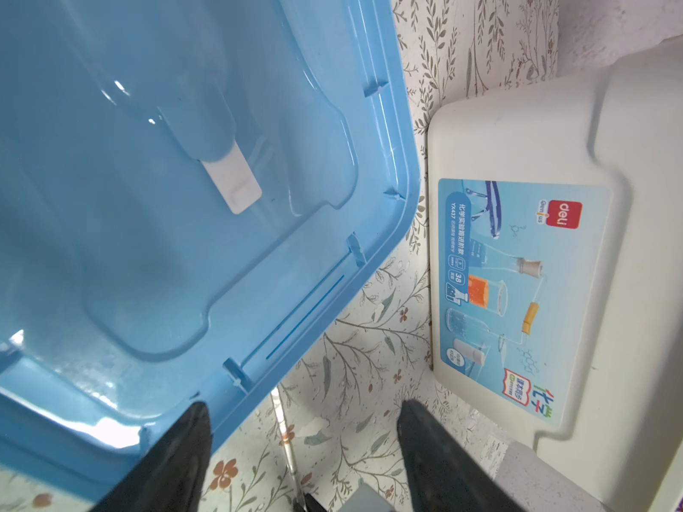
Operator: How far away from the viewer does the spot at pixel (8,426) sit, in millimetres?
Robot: 89 mm
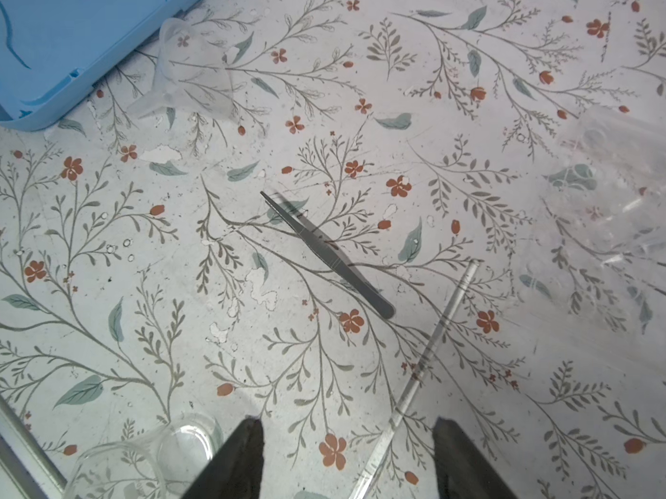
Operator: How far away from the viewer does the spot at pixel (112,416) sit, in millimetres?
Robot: 216 mm
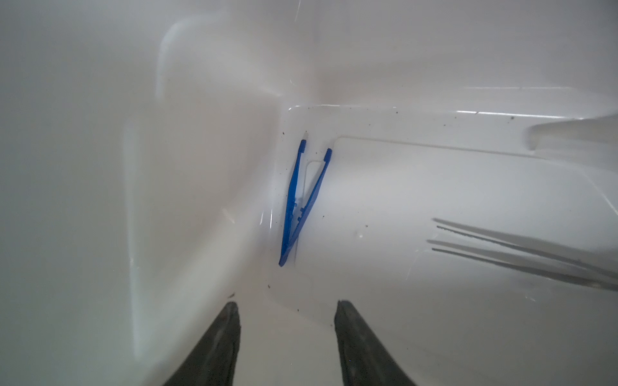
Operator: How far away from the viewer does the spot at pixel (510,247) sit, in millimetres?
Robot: 131 mm
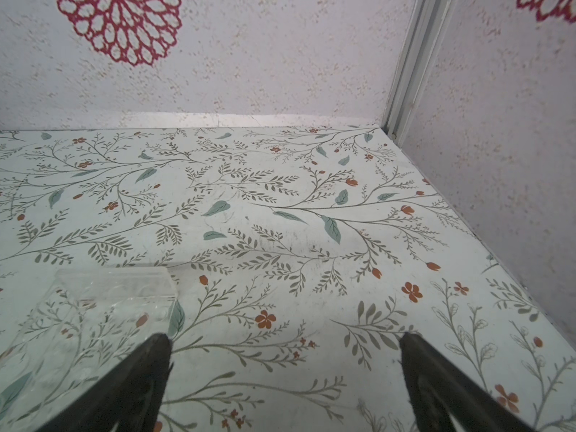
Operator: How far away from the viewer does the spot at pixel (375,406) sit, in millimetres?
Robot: 155 mm
